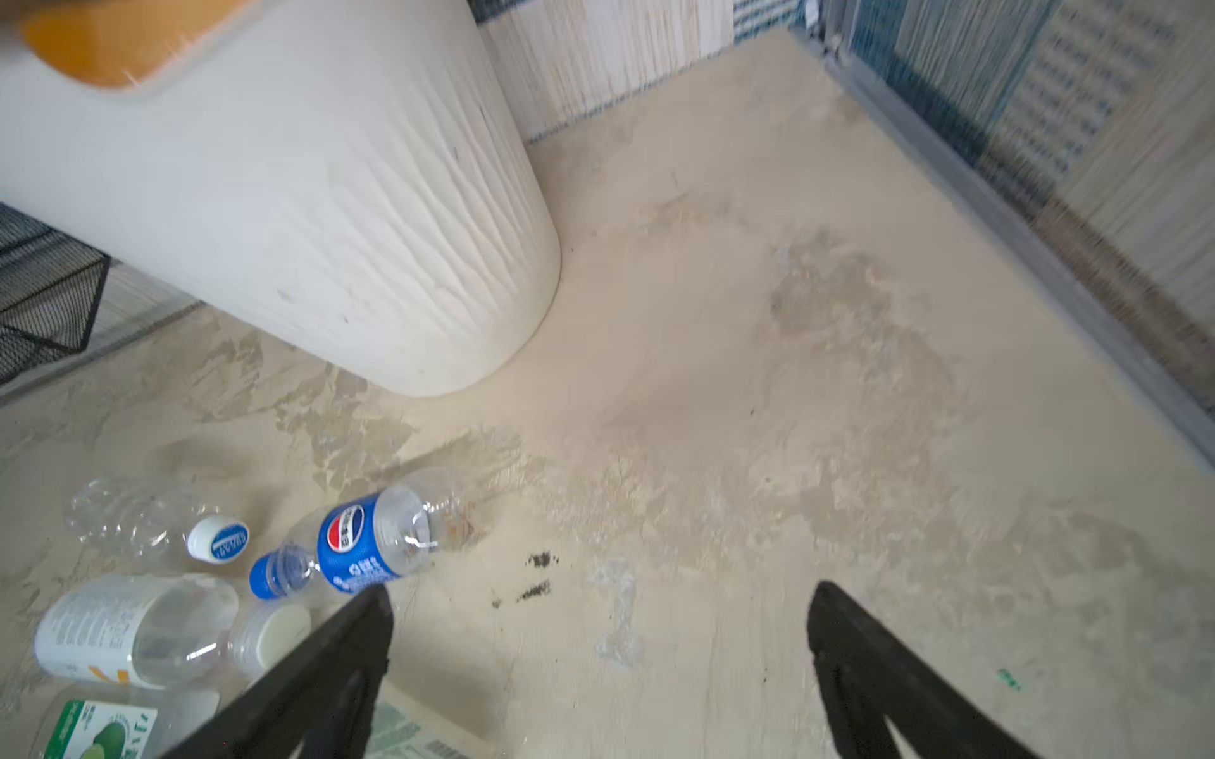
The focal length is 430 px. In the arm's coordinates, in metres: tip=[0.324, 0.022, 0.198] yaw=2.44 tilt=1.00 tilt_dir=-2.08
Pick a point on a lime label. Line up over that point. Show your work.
Lime label: pixel (99, 731)
Going straight down, the gripper lands at: (692, 627)
Offset right in the image ~ -0.388 m
Offset up in the image ~ -0.060 m
Image right, in the arm's axes = (cos(yaw), sin(yaw)) = (cos(2.44), sin(2.44)) = (-0.764, 0.645)
Image up, in the arm's axes = (-sin(yaw), cos(yaw)) = (-0.645, -0.764)
Move = offset right * image right + offset up * image up = -0.388 * (-0.764, 0.645) + (-0.060) * (-0.645, -0.764) = (0.335, -0.204) m
New position = tip + move = (0.324, 0.022) + (0.335, -0.204) = (0.659, -0.182) m
Length of the move = sqrt(0.335**2 + (-0.204)**2) = 0.392 m
Lined up before moving (within 0.02 m)? 0.392 >= 0.02, so no
